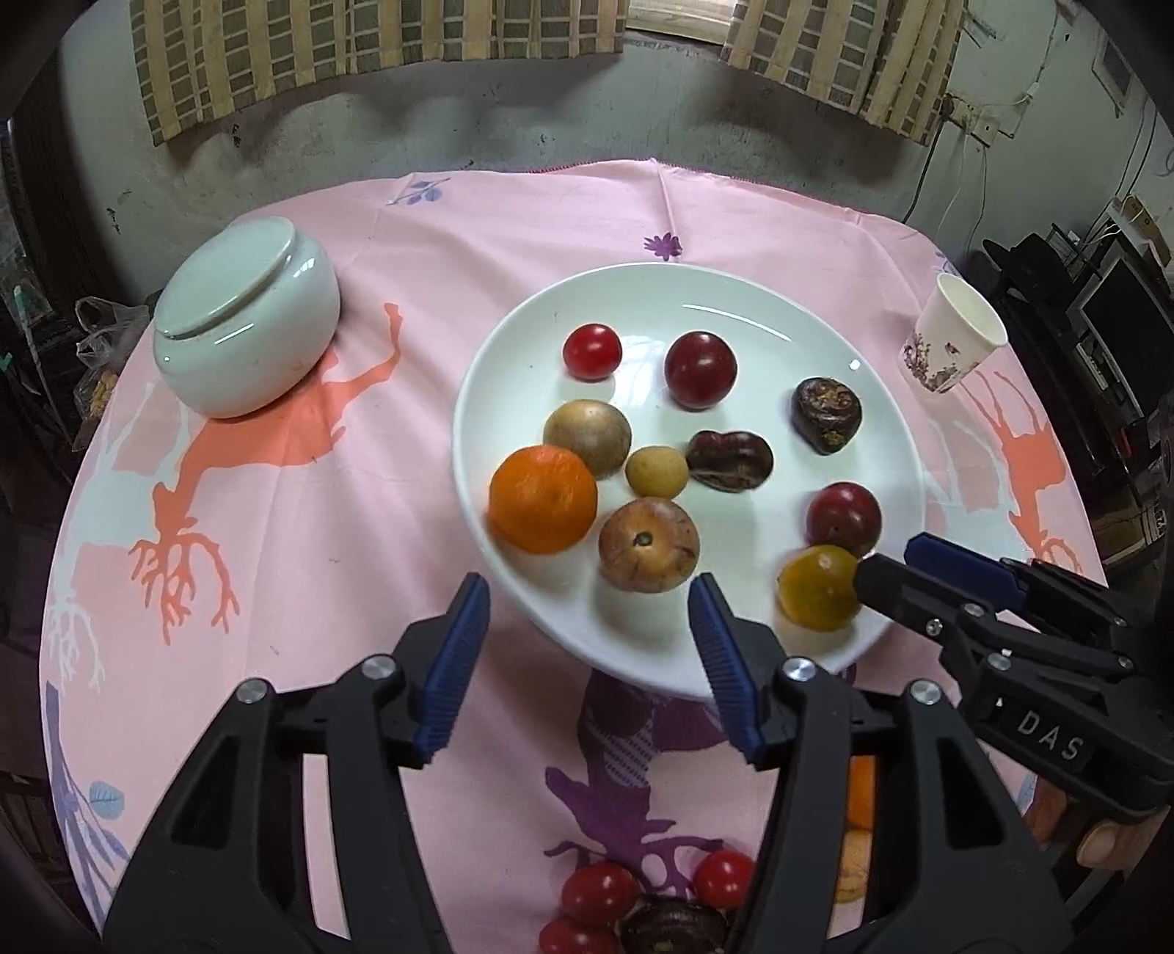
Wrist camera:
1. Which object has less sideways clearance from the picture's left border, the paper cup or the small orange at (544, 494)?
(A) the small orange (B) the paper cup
(A) the small orange
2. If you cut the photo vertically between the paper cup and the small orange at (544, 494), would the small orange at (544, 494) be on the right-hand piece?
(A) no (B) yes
(A) no
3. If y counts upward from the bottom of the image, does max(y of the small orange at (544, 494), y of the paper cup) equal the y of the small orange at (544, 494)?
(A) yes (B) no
(B) no
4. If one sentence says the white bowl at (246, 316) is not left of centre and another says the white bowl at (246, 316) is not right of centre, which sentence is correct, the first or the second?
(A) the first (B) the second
(B) the second
